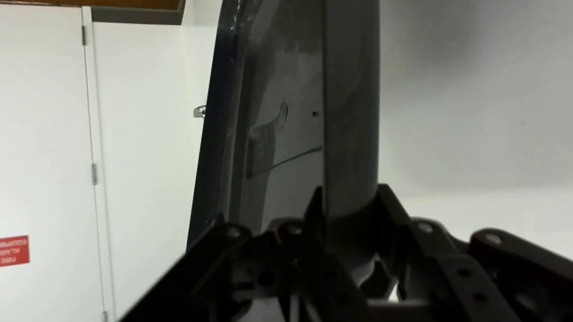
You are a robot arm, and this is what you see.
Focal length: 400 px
Find the distance between the surface at column 21, row 68 and the camera. (in centimeters) Leave out the unit.

236

Determine whether the surface at column 7, row 72 is positioned at a distance of less than 400 cm from the camera. (yes/no)

Yes.

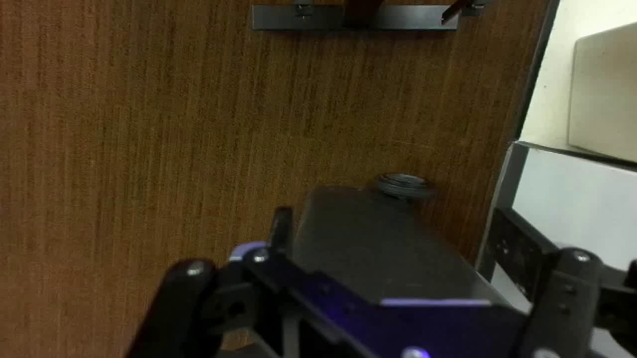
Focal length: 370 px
Find the distance between the surface at column 107, row 131 and the camera. (in centimeters) Leave out the unit.

114

Determine whether the surface at column 448, row 213 is positioned at a distance of less than 51 cm from the camera. (yes/no)

No.

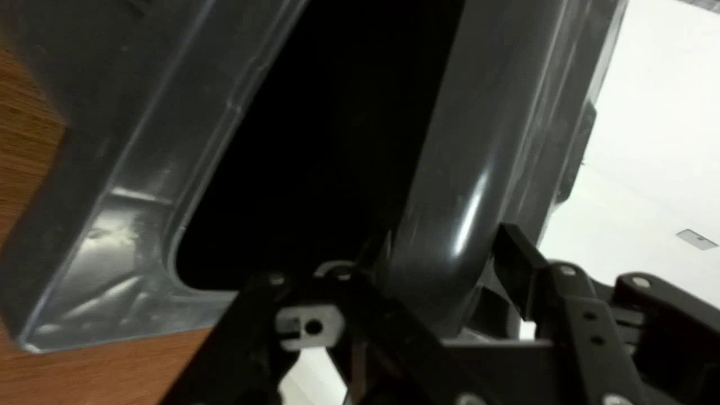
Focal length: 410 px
Find the distance between the surface at column 59, row 360 and the camera. (in centimeters) Leave out the unit.

152

Determine whether the surface at column 151, row 124 is positioned at a distance of less than 10 cm from the camera. (yes/no)

No.

